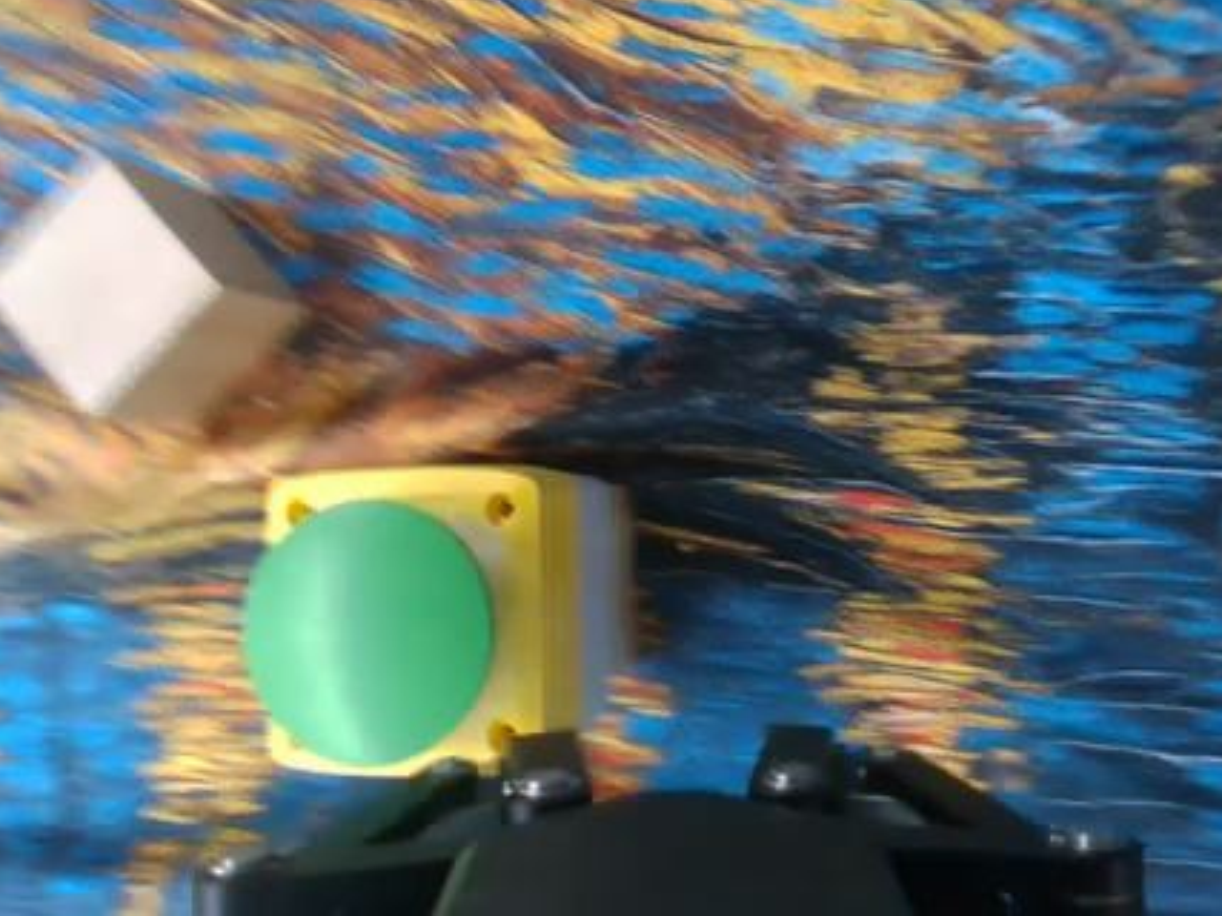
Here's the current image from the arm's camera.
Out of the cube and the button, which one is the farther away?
The cube is further.
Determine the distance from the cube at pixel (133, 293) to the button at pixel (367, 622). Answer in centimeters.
~17.1 cm
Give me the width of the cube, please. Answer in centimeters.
Approximately 8.3 cm.
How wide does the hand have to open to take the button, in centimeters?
5.9 cm wide.
